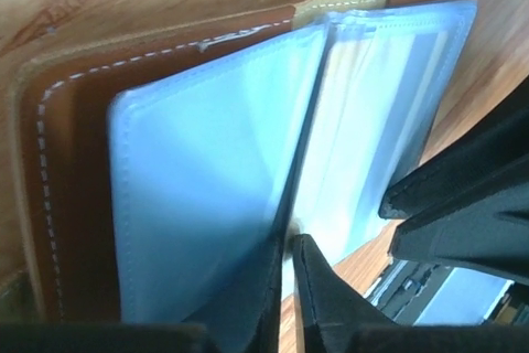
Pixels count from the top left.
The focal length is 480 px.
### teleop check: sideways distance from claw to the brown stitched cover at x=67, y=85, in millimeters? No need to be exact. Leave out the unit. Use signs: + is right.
-35

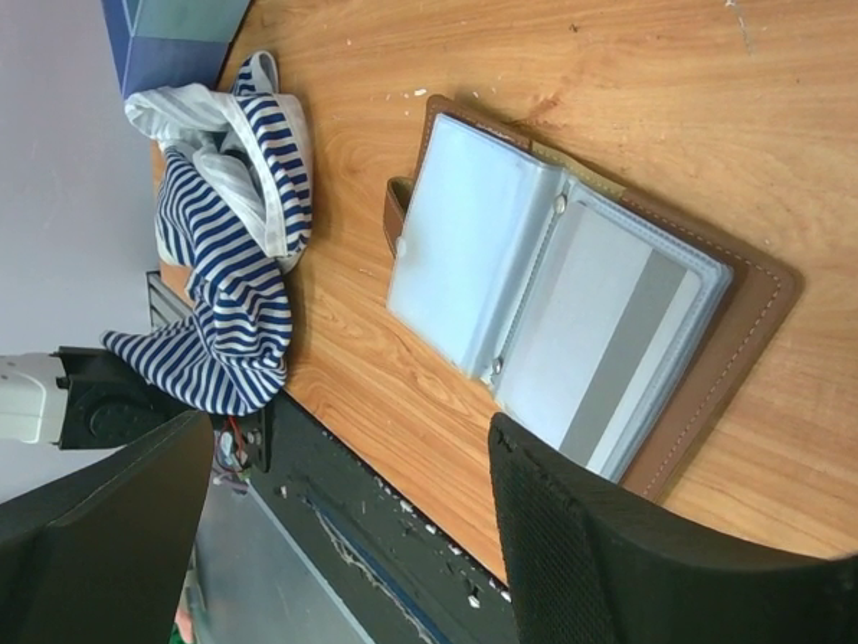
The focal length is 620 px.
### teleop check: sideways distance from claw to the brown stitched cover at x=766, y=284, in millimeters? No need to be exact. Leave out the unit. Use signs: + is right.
114

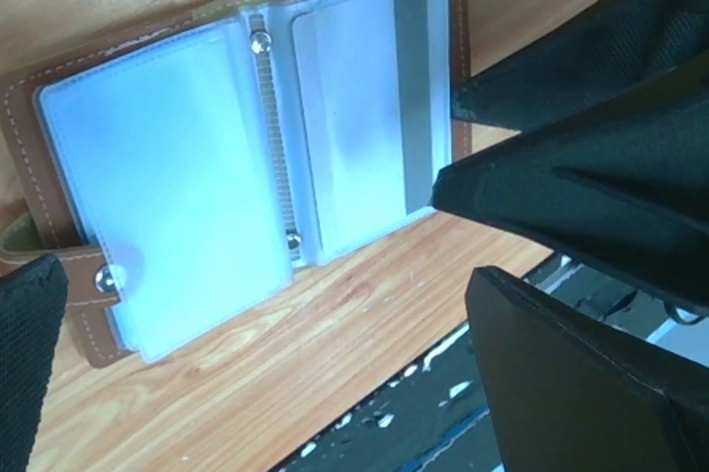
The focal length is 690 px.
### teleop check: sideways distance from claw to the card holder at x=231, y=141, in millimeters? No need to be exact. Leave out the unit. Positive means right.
-12

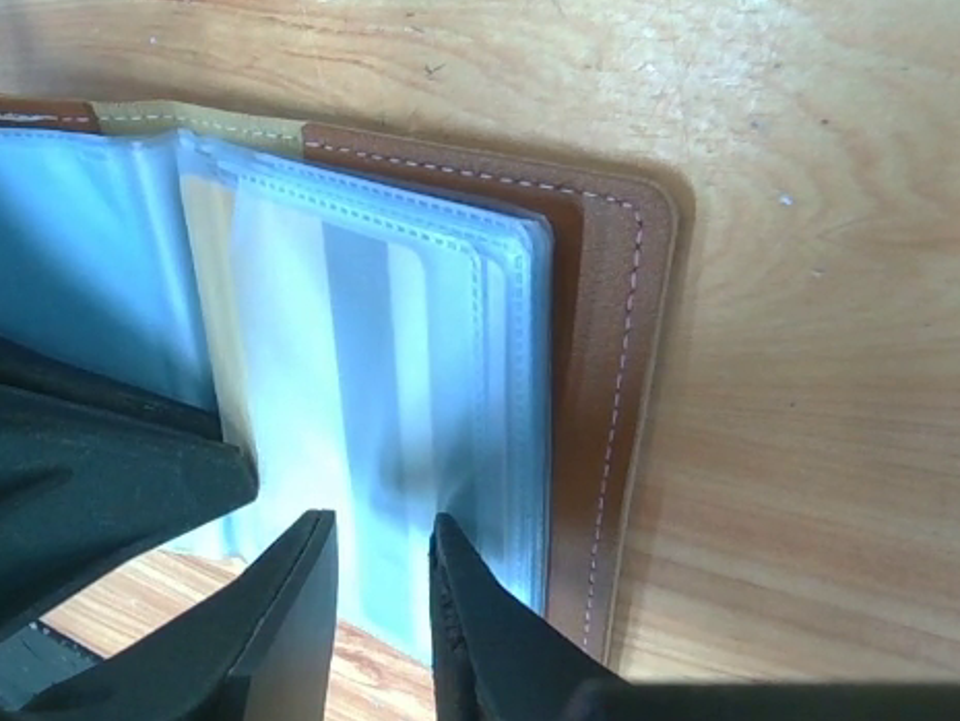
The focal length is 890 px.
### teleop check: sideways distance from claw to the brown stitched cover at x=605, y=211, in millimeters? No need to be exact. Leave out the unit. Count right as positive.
31

